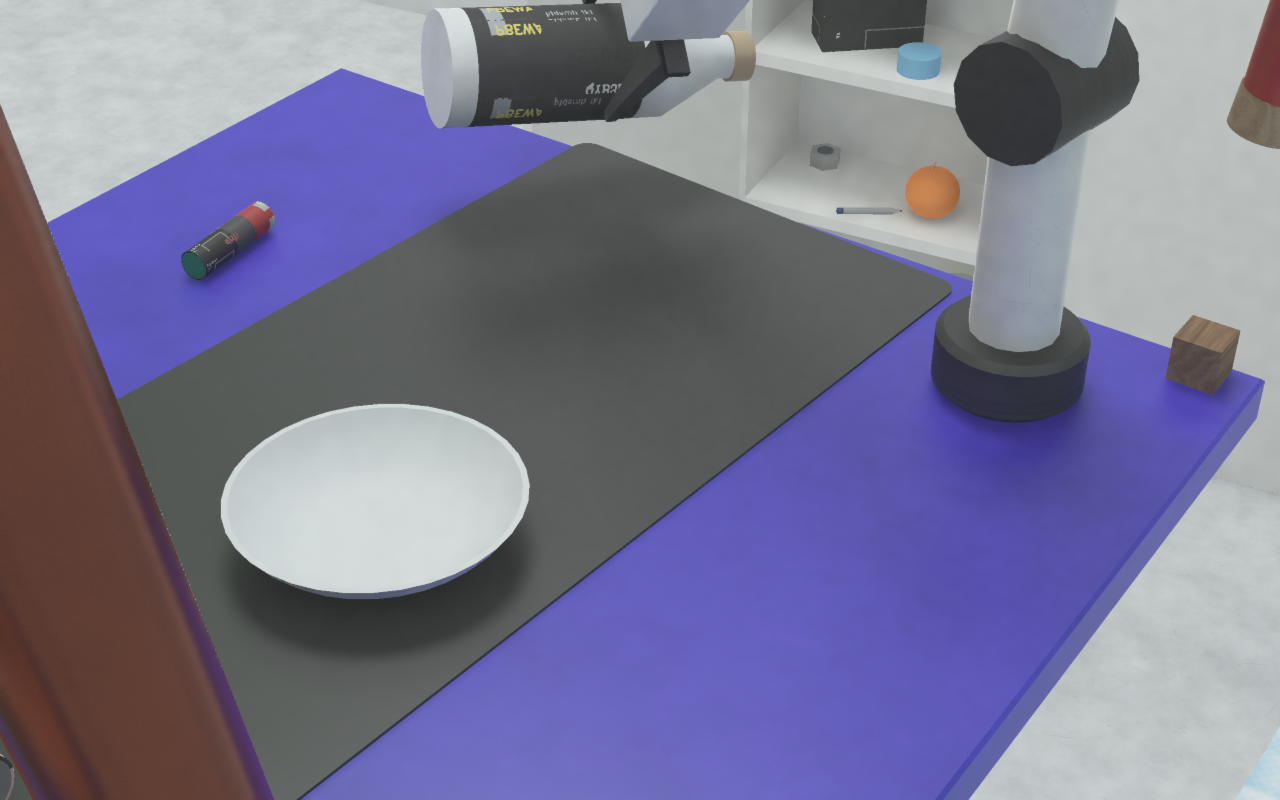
how far away is the bottle near x=554, y=64 from the camera in this shot
Answer:
around 1097 mm
I want to know how far point x=628, y=43 is from the camera.
Answer:
around 1113 mm
From where this photo was taken, how far away is the block near x=1202, y=354?
Answer:
around 1002 mm
